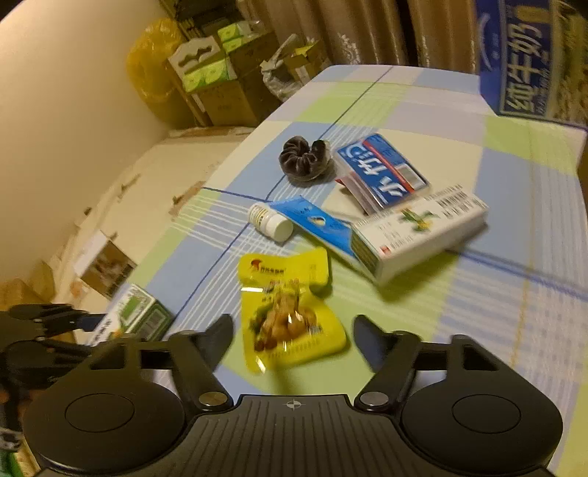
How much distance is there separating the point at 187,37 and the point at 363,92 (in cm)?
137.4

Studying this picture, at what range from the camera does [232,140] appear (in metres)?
1.055

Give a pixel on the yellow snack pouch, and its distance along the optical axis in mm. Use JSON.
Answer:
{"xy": [290, 312], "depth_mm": 201}

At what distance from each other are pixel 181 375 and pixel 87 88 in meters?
1.690

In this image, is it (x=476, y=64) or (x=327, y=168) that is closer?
(x=327, y=168)

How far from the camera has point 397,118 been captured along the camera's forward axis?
0.342 meters

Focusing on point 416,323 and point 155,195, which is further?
point 155,195

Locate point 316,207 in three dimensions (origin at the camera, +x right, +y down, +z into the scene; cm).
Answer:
(2.4, -4.9, 27.9)

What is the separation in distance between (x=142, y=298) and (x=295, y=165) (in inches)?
8.38

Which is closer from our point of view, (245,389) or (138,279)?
(245,389)

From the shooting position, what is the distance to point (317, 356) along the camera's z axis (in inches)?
7.66

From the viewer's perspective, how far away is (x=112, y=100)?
3.647ft

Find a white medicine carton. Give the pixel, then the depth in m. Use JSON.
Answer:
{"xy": [423, 235], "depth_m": 0.175}

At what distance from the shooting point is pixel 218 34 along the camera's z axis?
3.353ft

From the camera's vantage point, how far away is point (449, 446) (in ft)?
0.125

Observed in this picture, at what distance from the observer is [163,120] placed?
4.489ft

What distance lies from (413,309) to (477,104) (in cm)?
36.6

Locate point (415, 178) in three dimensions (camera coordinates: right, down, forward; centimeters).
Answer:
(10.2, -6.4, 20.8)

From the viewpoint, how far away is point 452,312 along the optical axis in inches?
7.12
